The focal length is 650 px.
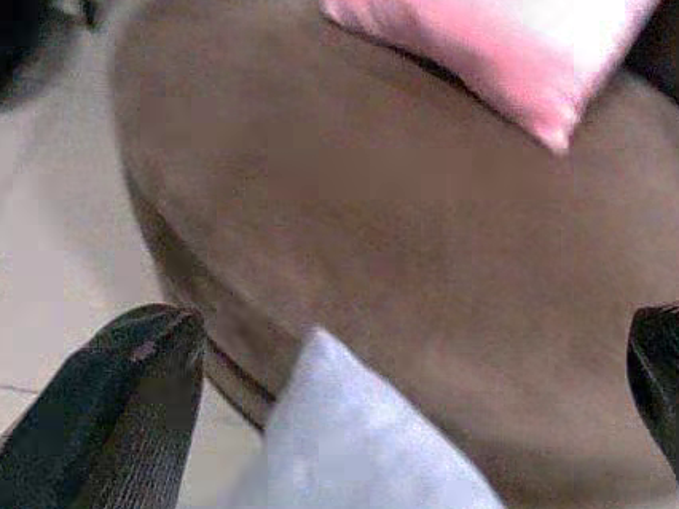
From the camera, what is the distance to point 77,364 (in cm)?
7.7

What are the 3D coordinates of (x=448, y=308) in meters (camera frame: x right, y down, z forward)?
(0.085, 0.042, 0.498)

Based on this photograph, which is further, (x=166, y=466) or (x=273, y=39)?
(x=273, y=39)

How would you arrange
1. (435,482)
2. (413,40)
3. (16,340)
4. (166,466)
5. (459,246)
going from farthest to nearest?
(16,340)
(413,40)
(459,246)
(435,482)
(166,466)

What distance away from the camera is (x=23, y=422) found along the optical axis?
0.07m

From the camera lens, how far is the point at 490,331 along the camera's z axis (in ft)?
1.61

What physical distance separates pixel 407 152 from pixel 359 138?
4.4 centimetres

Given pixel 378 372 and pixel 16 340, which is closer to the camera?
pixel 378 372

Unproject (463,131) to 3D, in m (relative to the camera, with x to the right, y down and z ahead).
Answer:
(0.114, -0.113, 0.595)

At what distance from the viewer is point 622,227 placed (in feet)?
1.84

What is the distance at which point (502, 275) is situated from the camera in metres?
0.51

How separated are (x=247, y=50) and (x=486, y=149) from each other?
0.827 ft

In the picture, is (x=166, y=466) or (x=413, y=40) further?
(x=413, y=40)

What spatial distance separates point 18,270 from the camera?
925 millimetres

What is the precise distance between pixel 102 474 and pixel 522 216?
0.52 metres

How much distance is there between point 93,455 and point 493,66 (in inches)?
22.91

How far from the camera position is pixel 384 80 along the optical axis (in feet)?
2.05

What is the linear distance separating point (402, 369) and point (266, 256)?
142mm

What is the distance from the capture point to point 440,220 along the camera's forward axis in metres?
0.53

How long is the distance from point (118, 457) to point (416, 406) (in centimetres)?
43.7

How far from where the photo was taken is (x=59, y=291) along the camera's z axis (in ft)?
2.99

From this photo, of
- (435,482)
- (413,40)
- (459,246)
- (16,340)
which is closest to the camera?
(435,482)

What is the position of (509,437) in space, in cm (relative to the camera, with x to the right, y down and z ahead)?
(13.1, 14.1, 48.9)
